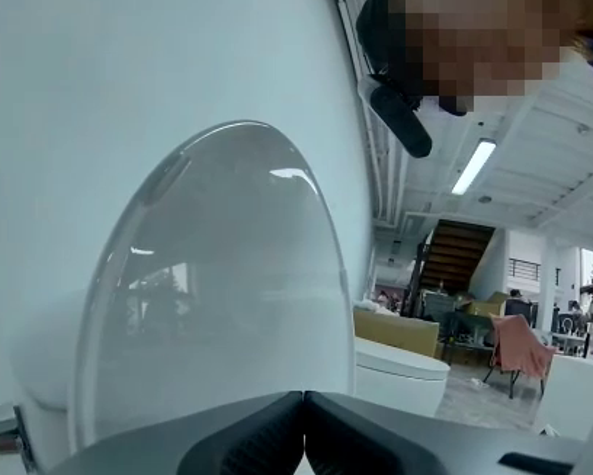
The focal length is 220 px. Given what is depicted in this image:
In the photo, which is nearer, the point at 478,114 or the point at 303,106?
the point at 303,106

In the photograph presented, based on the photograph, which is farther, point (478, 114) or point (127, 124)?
point (478, 114)

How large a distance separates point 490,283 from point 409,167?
2.827 metres

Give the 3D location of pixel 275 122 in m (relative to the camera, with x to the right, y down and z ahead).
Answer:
(-0.080, -0.442, 0.826)

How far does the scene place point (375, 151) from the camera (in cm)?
277.7

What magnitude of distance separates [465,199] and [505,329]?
2.543 m

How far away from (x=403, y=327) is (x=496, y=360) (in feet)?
6.129

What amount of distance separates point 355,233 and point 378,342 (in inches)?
56.86

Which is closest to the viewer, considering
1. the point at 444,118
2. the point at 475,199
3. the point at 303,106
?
the point at 303,106

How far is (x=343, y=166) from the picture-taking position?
1797mm

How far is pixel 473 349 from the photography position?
2.791 m

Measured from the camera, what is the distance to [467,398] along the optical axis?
4.518 feet

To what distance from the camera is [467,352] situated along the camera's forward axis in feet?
9.376

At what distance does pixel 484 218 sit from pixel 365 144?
3.076 m

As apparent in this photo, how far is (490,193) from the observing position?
2969mm

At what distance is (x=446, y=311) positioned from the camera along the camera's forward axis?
11.137 feet

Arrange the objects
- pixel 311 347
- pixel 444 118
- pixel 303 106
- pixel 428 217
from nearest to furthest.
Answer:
pixel 311 347 → pixel 303 106 → pixel 444 118 → pixel 428 217

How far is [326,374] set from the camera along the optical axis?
0.883ft

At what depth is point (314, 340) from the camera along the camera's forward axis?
10.65 inches

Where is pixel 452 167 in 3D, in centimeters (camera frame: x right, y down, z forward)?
(234.1, -116.3, 296.3)

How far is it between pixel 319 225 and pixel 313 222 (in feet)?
0.040

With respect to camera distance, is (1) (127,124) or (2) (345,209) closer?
(1) (127,124)

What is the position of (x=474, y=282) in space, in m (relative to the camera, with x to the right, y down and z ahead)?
(3.875, 0.807, 3.909)
